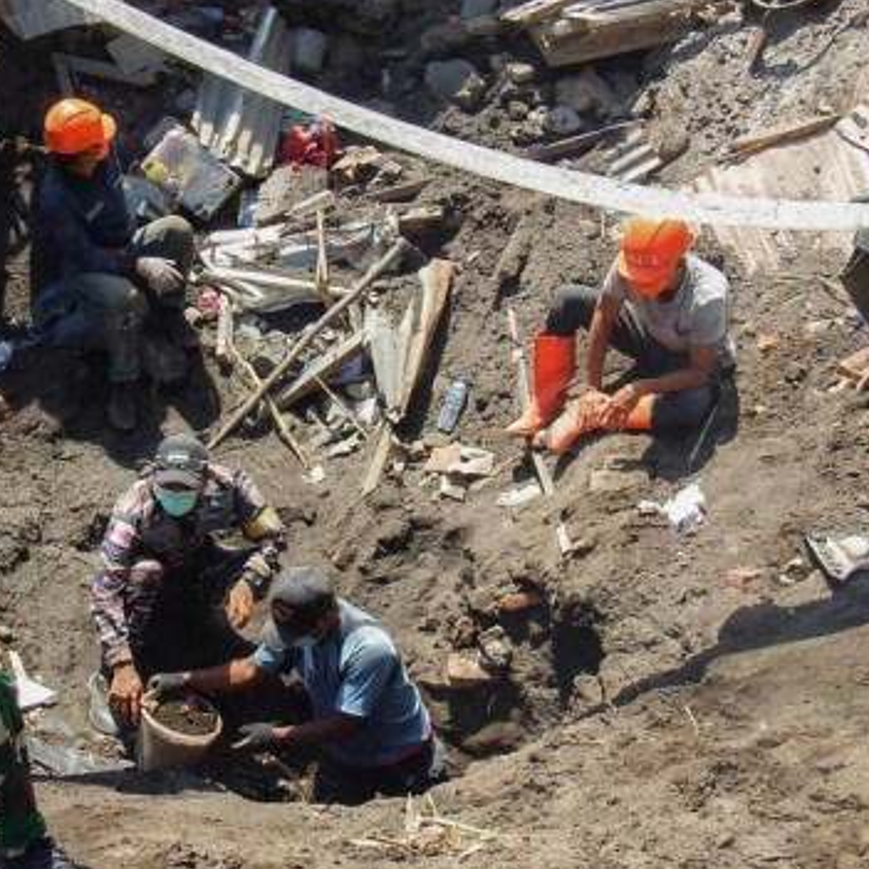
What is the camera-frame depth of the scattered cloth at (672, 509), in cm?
697.5
